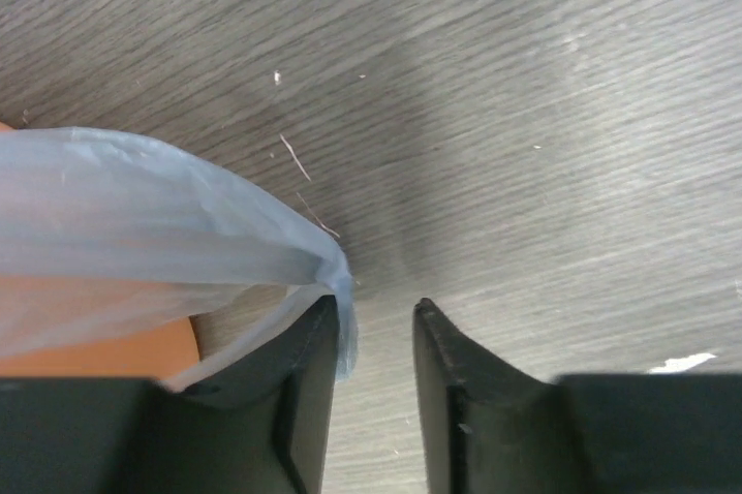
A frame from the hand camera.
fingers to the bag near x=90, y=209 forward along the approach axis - 2.6 cm.
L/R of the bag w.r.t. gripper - Left.
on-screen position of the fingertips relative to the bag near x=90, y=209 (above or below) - Below.
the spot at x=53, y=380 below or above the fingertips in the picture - Below.
